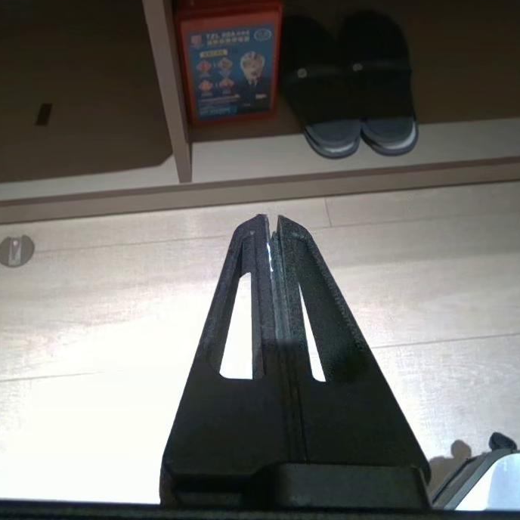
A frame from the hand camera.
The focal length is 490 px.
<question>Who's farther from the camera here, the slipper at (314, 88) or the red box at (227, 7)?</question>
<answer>the slipper</answer>
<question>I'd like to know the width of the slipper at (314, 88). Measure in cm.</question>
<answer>roughly 9.7cm</answer>
